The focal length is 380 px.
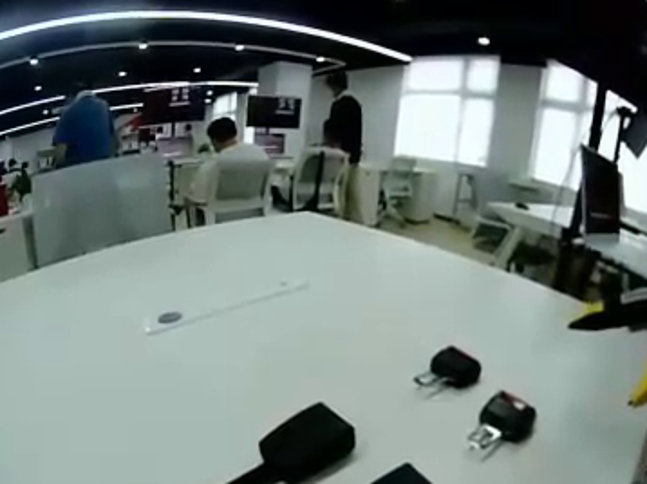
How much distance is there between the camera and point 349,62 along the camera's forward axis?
6.04 m

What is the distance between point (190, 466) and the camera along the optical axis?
27.2 centimetres

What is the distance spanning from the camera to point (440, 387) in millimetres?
390

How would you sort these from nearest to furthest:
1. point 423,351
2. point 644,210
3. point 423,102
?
point 423,351, point 644,210, point 423,102

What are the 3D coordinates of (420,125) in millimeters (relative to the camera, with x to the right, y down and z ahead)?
(1365, -1794, 5451)

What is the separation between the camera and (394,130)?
228.05 inches

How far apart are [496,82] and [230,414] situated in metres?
5.28

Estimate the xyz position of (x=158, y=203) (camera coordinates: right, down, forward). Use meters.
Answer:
(-0.507, -0.141, 1.107)

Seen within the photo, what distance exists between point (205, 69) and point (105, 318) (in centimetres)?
680.2

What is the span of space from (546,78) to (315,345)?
494.8 centimetres

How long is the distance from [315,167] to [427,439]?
9.387ft

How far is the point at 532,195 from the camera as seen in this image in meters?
4.06

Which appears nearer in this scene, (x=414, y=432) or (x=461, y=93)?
(x=414, y=432)

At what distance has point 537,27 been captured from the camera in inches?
127.37

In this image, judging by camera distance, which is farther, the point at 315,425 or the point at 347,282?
the point at 347,282

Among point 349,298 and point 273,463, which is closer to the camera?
point 273,463

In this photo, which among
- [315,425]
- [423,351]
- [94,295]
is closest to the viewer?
[315,425]

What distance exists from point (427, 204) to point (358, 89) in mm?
2588

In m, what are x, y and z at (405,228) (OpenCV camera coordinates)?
(0.943, -0.170, 4.395)

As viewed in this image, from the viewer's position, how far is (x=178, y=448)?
293mm

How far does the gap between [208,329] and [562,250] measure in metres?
0.91

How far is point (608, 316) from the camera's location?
30.2 cm

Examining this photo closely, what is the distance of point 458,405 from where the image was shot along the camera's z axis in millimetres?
357
